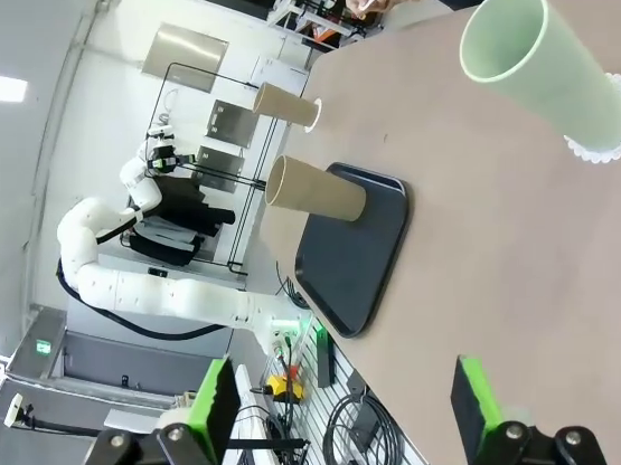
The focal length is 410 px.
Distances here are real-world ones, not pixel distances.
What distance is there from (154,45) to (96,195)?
177.8cm

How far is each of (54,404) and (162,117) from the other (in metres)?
3.15

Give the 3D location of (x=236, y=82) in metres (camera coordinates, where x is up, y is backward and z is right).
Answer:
(1.685, -4.237, -0.828)

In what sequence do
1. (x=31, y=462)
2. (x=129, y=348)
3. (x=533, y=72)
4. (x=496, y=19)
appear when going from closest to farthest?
(x=533, y=72) → (x=496, y=19) → (x=31, y=462) → (x=129, y=348)

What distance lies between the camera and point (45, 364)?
138.61 inches

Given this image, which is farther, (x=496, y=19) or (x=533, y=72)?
(x=496, y=19)

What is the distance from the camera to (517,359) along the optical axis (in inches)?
13.46

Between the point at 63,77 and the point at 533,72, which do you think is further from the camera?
the point at 63,77

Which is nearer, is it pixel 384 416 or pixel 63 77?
pixel 384 416

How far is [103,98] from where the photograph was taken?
385.0 centimetres

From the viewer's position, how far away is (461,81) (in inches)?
20.46

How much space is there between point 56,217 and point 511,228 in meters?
4.79

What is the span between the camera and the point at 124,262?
157.19 inches

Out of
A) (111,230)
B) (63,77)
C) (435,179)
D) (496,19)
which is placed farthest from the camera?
(63,77)

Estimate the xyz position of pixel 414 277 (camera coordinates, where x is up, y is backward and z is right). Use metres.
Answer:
(-0.060, -0.523, 0.139)

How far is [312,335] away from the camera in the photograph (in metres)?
1.08

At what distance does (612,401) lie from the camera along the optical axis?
237 millimetres

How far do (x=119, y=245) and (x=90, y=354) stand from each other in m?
1.75

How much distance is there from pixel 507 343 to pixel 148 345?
15.953 ft

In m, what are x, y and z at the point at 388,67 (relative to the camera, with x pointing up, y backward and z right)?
(0.325, -0.734, 0.151)

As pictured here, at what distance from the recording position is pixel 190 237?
4.30 m

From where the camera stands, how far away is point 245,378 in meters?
1.34

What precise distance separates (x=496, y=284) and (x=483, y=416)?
0.34m
